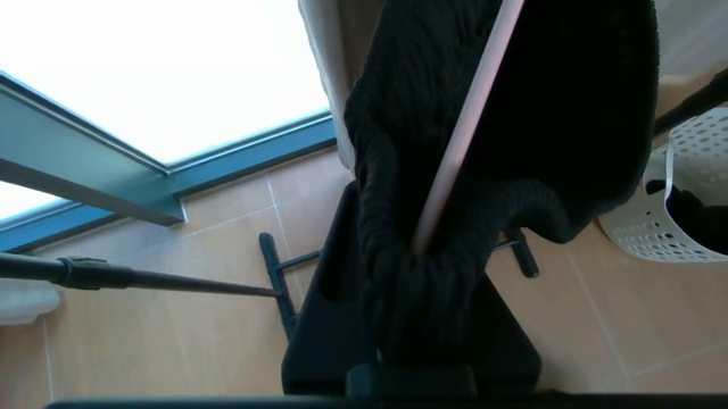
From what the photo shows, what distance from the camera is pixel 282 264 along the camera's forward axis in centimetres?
115.0

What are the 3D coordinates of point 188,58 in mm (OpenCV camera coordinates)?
(-395, -337, 837)

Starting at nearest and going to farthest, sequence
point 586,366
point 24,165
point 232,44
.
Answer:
point 24,165 → point 232,44 → point 586,366

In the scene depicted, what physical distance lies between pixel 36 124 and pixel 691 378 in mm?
1721

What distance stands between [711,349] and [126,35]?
1.658 meters

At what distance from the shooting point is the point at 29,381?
1.144 m

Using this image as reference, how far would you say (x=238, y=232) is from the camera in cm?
120.6

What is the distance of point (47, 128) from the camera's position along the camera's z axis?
0.756m

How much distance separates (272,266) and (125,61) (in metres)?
0.657

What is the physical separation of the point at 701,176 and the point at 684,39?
22.42 inches

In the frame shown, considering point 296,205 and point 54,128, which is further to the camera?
point 296,205

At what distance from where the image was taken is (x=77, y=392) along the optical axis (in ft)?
3.695

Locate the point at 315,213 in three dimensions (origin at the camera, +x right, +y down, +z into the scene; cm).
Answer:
(-14.7, 2.4, 120.5)

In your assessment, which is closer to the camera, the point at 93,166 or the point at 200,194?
the point at 93,166

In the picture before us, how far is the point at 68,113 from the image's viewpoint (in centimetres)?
81.6

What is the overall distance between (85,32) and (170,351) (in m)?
0.907

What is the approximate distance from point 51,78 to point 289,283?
76.6cm

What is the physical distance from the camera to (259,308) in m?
1.152

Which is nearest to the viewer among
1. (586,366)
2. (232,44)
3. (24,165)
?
(24,165)

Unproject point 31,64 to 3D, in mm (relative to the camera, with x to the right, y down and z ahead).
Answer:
(-629, -270, 696)

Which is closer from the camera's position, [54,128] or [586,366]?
[54,128]

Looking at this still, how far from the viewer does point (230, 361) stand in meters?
1.114

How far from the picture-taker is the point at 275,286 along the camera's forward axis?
1126 millimetres
